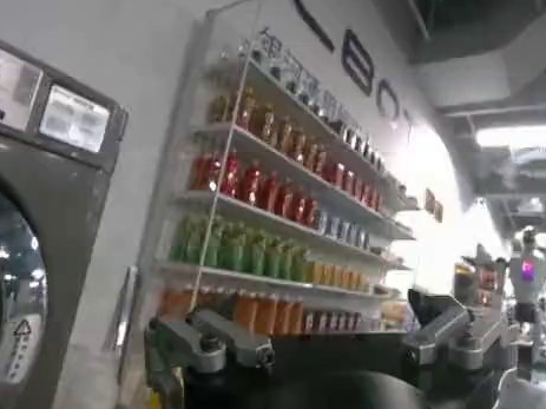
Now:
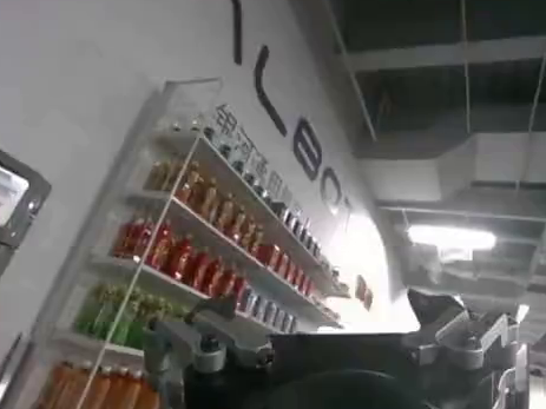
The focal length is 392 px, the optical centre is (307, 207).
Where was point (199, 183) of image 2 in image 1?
[256, 109]
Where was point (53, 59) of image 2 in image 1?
[98, 7]
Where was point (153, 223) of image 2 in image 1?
[221, 154]
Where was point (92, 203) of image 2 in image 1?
[163, 144]
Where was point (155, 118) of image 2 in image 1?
[202, 52]
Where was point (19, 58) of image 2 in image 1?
[68, 12]
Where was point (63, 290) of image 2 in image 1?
[155, 226]
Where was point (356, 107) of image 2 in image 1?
[405, 7]
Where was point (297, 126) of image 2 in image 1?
[344, 40]
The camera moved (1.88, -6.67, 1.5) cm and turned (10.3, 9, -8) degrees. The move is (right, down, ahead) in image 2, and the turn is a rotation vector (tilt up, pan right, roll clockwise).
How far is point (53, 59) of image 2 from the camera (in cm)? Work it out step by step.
Same point in image 1: (98, 7)
Lens distortion: small
With the camera's turn undone = (98, 7) rotated by (-10.3, -9, 8) degrees = (60, 44)
Shift in y = 44 - 59 = -15 px
Pixels from centre = 44 - 207 = -163 px
Depth = (focal length · move down - pixels from centre · move ahead) / shift = (392 · (-6.67) - (-163) · 1.5) / (-15) = (-2614.64 - (-244.5)) / (-15) = -2370.14 / (-15) = 158.0 cm
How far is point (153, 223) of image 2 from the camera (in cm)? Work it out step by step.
Same point in image 1: (221, 154)
Lens distortion: small
With the camera's turn undone = (221, 154) rotated by (-10.3, -9, 8) degrees = (159, 208)
Shift in y = 208 - 223 = -15 px
Pixels from centre = 208 - 207 = 1 px
Depth = (focal length · move down - pixels from centre · move ahead) / shift = (392 · (-6.67) - 1 · 1.5) / (-15) = (-2614.64 - 1.5) / (-15) = -2616.14 / (-15) = 174.4 cm
